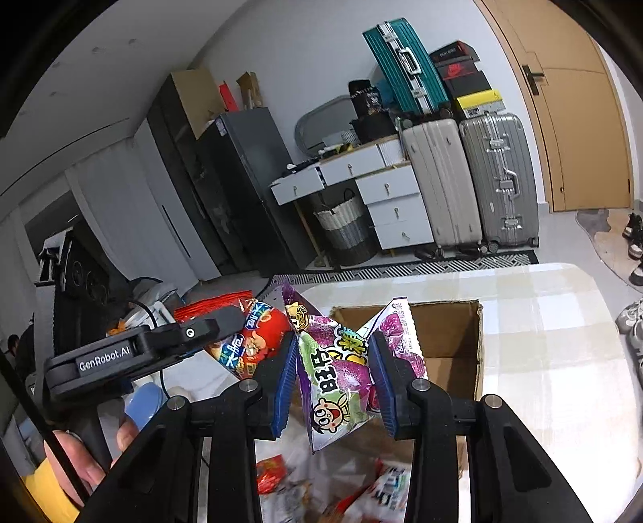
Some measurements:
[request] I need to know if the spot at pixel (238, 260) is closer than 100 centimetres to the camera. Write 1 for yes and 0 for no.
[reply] 0
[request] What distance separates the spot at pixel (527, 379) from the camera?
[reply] The spot at pixel (527, 379) appears at a camera distance of 23.7 centimetres.
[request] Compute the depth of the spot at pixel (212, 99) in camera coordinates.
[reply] The spot at pixel (212, 99) lies at roughly 194.0 centimetres from the camera.
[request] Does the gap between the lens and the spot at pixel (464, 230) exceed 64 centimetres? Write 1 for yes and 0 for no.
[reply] 1
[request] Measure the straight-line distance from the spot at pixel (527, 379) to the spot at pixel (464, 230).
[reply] The Euclidean distance from the spot at pixel (527, 379) to the spot at pixel (464, 230) measures 149.5 centimetres.
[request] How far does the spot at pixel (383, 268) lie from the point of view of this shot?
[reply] The camera is separated from the spot at pixel (383, 268) by 184.8 centimetres.
